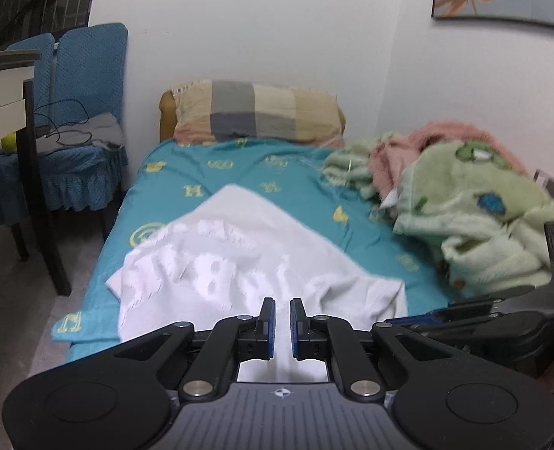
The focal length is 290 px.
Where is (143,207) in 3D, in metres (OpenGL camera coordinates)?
(-0.280, 0.038, -0.556)

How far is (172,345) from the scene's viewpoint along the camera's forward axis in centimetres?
7.9

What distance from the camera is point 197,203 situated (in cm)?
59.0

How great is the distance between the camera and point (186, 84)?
3.508 ft

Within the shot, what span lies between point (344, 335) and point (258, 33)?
54.22 inches

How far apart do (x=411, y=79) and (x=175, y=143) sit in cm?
113.2

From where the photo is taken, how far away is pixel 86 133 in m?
0.867

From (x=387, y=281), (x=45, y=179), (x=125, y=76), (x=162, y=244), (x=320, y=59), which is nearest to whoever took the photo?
(x=162, y=244)

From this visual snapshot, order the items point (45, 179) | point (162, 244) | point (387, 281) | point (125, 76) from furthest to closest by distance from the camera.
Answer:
1. point (125, 76)
2. point (45, 179)
3. point (387, 281)
4. point (162, 244)

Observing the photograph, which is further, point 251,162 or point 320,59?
point 320,59

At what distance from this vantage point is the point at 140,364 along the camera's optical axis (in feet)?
0.209

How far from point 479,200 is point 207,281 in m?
0.463

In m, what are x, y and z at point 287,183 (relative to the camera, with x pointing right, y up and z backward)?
(0.028, 0.111, -0.756)

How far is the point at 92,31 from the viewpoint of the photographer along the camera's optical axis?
864 mm

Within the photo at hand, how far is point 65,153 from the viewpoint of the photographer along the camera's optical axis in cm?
76.3

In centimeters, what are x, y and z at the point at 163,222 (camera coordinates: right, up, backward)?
(-21.2, 0.5, -50.6)

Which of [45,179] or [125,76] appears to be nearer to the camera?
[45,179]

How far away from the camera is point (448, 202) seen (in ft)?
1.574

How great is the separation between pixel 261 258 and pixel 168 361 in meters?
0.269

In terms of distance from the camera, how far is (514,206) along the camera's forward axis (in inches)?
15.12

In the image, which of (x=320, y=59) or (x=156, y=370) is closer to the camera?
(x=156, y=370)

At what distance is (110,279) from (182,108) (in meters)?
0.891

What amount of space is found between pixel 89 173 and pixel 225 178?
55.3 cm
